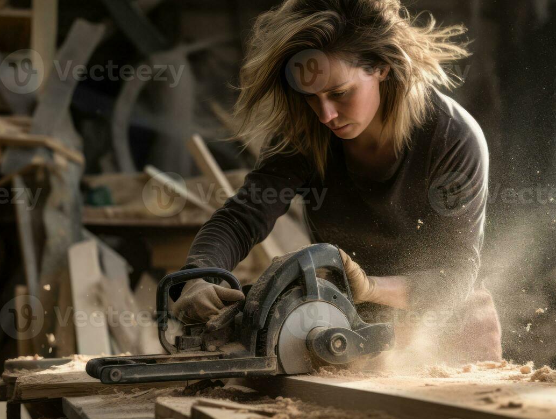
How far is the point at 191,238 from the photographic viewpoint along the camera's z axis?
194 inches

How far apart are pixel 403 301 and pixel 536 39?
3188 millimetres

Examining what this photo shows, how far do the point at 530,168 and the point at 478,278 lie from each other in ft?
3.66

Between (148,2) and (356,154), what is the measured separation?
3699mm

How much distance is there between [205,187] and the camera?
197 inches

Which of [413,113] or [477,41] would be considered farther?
[477,41]

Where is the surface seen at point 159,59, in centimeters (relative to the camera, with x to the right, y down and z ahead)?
(-97, -123, 571)

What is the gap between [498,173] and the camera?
3758 millimetres

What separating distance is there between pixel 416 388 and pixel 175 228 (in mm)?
3683

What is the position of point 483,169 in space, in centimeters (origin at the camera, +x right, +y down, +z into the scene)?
(72, -14, 239)

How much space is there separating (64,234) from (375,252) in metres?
2.55

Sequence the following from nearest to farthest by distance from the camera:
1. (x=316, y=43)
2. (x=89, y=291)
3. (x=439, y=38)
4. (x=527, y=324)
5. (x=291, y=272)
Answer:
(x=291, y=272) < (x=316, y=43) < (x=527, y=324) < (x=89, y=291) < (x=439, y=38)

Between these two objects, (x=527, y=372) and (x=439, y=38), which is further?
(x=439, y=38)

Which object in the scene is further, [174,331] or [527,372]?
[174,331]

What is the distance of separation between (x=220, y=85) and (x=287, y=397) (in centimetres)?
470

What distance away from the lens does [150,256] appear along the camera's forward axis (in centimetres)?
521

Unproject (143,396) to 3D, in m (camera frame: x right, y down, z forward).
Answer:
(-0.36, 0.50, 1.86)

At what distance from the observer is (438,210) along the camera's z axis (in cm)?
239

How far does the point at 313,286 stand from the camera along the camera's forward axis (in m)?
1.74

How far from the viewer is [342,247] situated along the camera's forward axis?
2807 mm

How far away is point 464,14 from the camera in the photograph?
18.4 feet

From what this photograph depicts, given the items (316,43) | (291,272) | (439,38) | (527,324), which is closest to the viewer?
(291,272)

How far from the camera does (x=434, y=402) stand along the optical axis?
1.21 m
